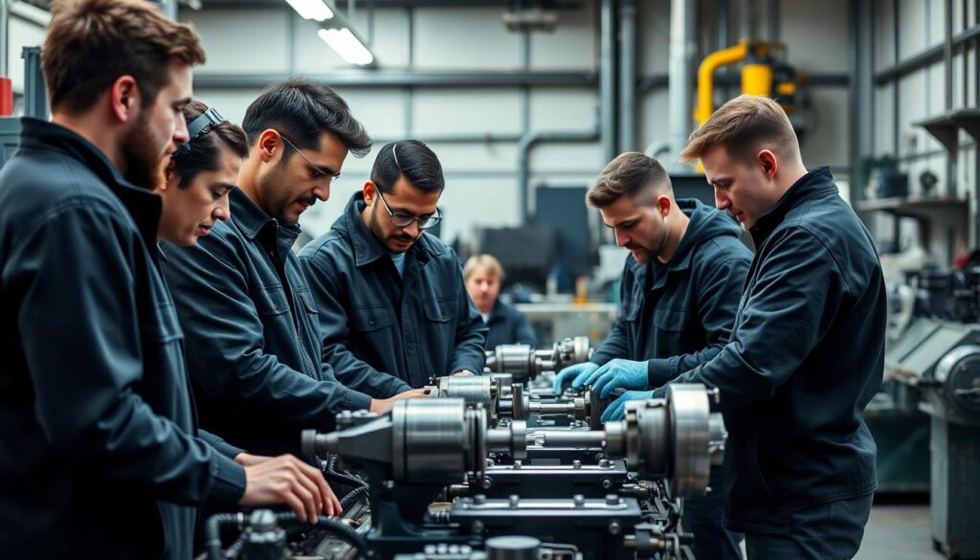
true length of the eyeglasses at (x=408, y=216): 14 cm
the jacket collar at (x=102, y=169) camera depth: 210 cm
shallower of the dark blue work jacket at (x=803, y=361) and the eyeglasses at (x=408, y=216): the dark blue work jacket
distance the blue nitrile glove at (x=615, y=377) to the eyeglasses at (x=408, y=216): 60 cm
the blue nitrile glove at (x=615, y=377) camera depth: 305 cm
